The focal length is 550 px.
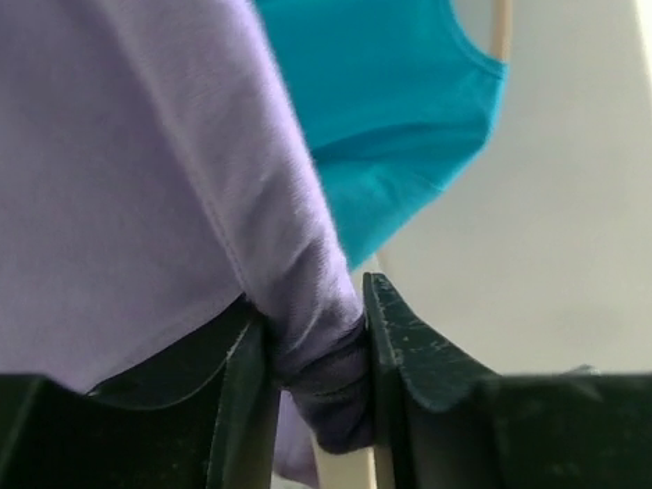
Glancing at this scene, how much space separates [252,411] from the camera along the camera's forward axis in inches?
3.71

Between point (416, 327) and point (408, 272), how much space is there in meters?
0.693

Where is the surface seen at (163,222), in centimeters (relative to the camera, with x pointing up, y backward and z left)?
(0.6, -14.4, 4.3)

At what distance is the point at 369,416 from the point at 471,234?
0.639 m

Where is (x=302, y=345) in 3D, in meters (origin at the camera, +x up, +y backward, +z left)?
(-0.021, -0.116, 0.005)

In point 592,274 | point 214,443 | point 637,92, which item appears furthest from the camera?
point 592,274

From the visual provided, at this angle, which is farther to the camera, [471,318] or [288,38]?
[471,318]

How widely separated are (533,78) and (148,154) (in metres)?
0.609

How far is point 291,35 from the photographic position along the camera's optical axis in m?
0.523

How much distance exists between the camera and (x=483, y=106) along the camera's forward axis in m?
0.500

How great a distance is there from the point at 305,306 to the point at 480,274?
2.195 ft

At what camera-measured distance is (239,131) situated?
0.106m

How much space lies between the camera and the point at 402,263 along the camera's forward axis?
0.784 meters

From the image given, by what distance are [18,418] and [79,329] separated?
0.134m

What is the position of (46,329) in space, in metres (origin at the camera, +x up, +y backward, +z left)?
(-0.024, -0.158, 0.080)

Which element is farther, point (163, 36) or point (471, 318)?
point (471, 318)

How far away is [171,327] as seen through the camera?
0.152 m

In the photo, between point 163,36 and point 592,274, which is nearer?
point 163,36

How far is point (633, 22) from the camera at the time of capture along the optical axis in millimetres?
585

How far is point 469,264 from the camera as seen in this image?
0.747m

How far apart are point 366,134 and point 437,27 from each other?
0.120 metres

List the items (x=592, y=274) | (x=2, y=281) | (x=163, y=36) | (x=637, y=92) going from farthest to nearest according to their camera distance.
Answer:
(x=592, y=274)
(x=637, y=92)
(x=2, y=281)
(x=163, y=36)

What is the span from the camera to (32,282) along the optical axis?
155mm
